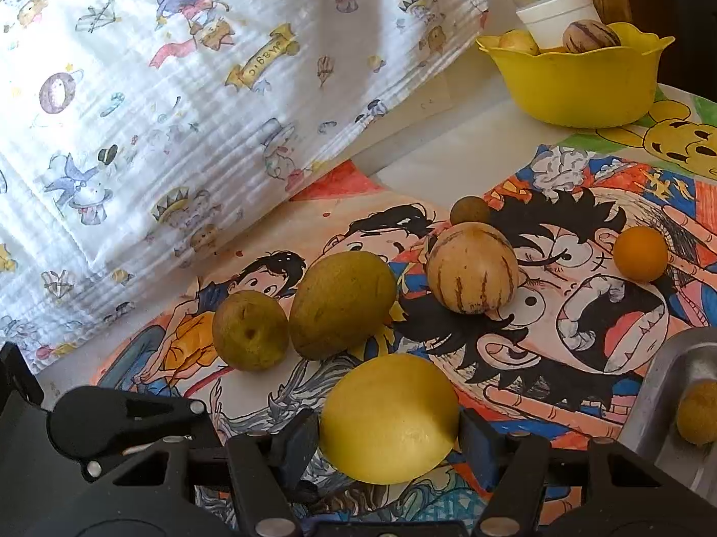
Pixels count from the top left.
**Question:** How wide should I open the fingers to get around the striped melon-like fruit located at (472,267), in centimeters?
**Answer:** 4.9 cm

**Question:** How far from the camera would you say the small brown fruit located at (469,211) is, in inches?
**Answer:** 10.1 in

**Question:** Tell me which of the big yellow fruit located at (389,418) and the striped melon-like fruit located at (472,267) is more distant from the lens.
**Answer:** The striped melon-like fruit

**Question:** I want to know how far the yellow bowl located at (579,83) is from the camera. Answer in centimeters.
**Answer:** 26.2 cm

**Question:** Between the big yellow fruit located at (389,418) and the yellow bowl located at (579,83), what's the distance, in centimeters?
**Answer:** 33.2 cm

